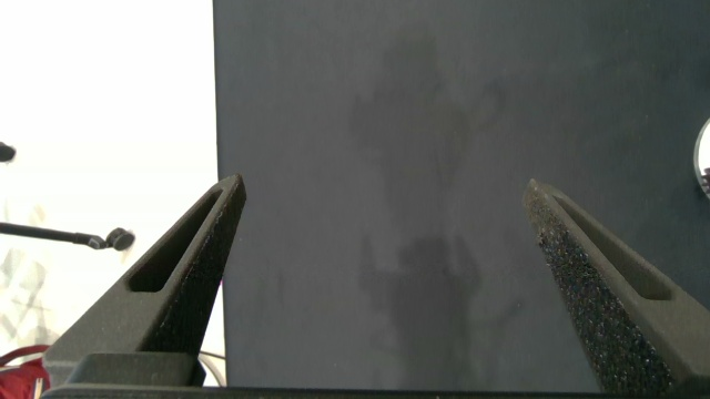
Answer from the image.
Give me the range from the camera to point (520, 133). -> 0.413m
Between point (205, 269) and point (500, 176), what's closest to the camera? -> point (205, 269)
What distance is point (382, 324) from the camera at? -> 0.433m
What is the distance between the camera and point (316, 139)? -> 0.460m
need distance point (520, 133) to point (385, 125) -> 0.157m
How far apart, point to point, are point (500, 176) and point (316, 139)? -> 0.228m
